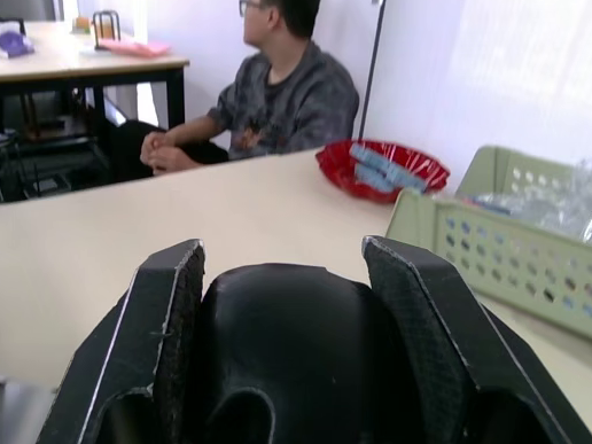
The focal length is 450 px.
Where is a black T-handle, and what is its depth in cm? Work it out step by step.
Pixel: (290, 366)
Endpoints: (193, 383), (414, 383)
Apparent span = 414 − 193 = 221 px
Physical span ≈ 3.6 cm
Depth = focal length × physical span / apparent span = 450 × 3.6 / 221 = 7.3 cm
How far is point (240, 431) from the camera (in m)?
0.065
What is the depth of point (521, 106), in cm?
72.9
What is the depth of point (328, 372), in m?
0.067
